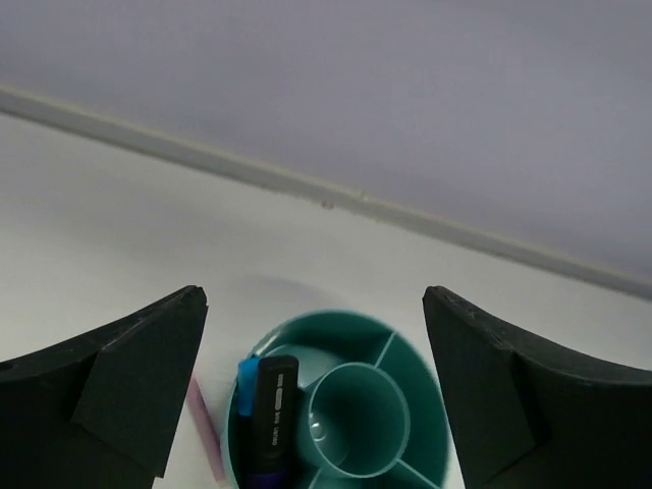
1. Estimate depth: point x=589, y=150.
approximately 0.387 m
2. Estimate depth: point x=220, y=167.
approximately 0.443 m
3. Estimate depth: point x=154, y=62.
approximately 0.365 m
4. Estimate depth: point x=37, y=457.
approximately 0.066 m
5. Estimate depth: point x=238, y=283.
approximately 0.371 m
